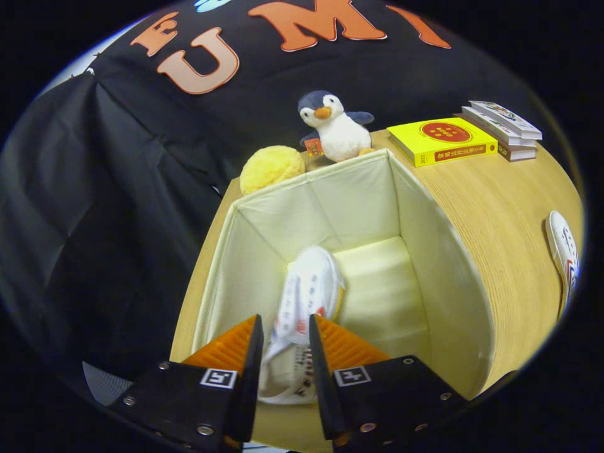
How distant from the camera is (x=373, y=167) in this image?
7.80 inches

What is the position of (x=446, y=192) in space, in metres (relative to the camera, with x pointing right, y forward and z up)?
(0.271, 0.313, 0.074)

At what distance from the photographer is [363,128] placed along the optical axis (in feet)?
1.336

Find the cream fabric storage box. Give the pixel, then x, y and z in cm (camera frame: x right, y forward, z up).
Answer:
[440, 277], at (11.9, 14.1, -4.7)

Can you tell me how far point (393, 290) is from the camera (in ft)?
0.773

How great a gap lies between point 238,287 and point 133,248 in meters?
0.687

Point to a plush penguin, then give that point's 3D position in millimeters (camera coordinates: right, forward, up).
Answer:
[336, 129], at (80, 400, 243)

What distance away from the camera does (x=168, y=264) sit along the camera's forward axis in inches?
28.66

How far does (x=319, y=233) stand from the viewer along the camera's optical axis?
0.269 m

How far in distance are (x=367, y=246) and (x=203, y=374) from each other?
0.272 m

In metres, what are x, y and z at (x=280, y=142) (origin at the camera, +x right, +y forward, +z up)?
(-0.075, 0.715, 0.363)

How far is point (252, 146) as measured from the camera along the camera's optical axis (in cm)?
73.7

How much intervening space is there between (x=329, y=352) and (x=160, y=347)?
893 mm

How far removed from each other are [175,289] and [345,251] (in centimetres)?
80.1

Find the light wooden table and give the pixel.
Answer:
(503, 207)

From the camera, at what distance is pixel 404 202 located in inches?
7.96

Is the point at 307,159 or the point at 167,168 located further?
the point at 167,168

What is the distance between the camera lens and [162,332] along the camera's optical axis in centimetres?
59.3

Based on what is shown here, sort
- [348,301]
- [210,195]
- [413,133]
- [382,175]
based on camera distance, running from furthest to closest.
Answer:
1. [210,195]
2. [413,133]
3. [348,301]
4. [382,175]

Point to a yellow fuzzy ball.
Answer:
(272,167)

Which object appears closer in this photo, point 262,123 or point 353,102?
point 353,102

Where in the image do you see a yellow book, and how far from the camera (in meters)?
(440, 141), 0.353 meters
